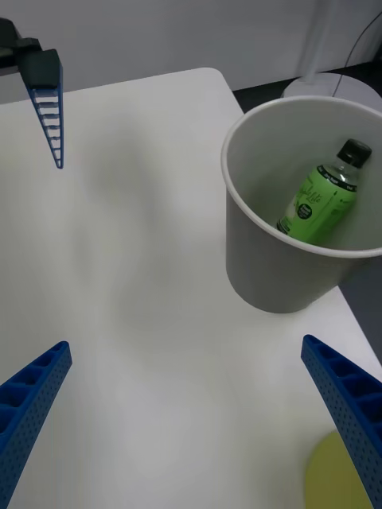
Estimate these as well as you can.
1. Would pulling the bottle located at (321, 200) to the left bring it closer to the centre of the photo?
Yes
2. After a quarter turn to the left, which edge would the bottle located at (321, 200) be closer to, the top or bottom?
Top
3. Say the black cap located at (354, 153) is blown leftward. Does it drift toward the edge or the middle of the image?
The middle
